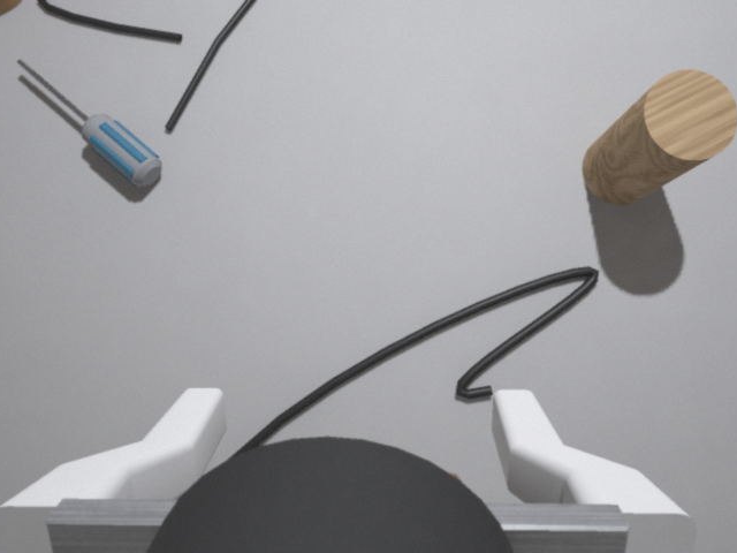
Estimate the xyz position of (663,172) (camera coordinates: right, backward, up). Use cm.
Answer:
(14.7, -29.8, 5.2)

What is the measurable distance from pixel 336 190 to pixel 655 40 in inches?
8.75

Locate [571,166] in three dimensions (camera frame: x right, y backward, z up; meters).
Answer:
(0.124, -0.367, 0.067)

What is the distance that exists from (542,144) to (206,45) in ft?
0.713

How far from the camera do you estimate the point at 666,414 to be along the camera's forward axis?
1.141 feet

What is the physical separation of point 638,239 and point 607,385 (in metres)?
0.090

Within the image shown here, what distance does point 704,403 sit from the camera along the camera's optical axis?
34.8 centimetres

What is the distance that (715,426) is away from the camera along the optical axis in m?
0.346

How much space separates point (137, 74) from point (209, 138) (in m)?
0.061

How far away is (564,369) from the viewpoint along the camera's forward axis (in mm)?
352

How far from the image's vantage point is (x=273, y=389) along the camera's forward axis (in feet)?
1.157

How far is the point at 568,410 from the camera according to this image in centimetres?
34.9

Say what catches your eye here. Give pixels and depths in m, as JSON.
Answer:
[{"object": "cylinder", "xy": [661, 137], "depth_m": 0.279}, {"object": "screwdriver", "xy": [112, 141], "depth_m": 0.350}]

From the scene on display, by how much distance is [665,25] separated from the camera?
377mm

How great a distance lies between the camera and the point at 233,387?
13.90 inches
